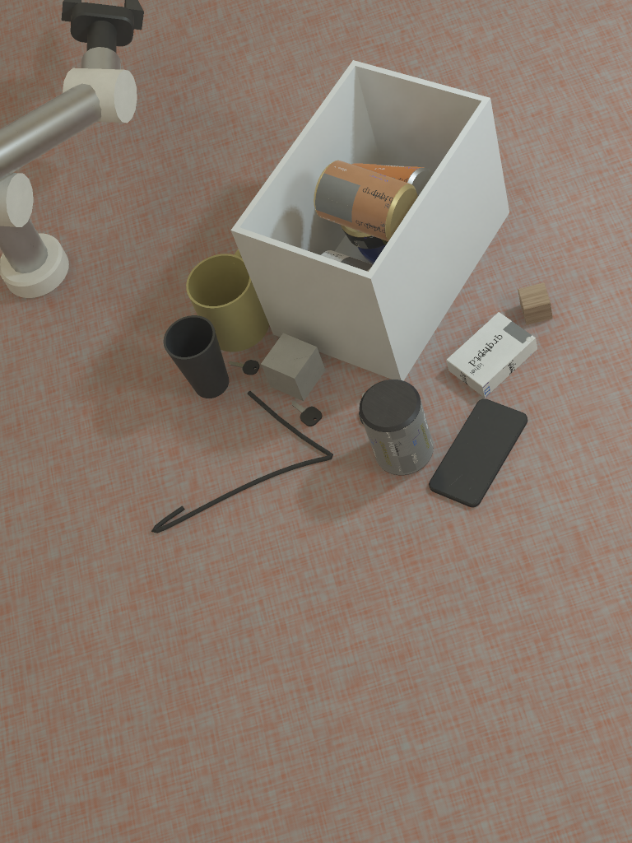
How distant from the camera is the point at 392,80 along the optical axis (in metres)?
1.929

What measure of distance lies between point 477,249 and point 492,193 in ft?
0.245

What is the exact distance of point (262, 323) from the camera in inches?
79.01

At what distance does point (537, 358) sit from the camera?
191.1 centimetres

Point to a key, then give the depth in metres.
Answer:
[309,414], 1.937 metres

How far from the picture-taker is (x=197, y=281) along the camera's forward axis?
1.996 meters

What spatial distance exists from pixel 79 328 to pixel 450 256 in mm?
535

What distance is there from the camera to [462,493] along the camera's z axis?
5.973 ft

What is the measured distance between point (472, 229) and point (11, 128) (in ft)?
2.028

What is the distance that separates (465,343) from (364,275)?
0.217 meters

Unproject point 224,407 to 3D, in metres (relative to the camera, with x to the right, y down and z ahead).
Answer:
(-0.120, -0.018, 1.975)

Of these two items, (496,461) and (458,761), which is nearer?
(458,761)

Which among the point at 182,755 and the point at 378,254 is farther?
the point at 378,254

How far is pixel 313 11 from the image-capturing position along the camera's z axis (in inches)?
92.22

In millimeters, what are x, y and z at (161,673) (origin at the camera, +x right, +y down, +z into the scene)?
(-182, 297, 1788)

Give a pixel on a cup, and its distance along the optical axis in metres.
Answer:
(197, 355), 1.894 metres

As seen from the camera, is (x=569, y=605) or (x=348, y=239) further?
(x=348, y=239)

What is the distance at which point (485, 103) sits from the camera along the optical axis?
1.863 meters

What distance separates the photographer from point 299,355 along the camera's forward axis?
1927 millimetres
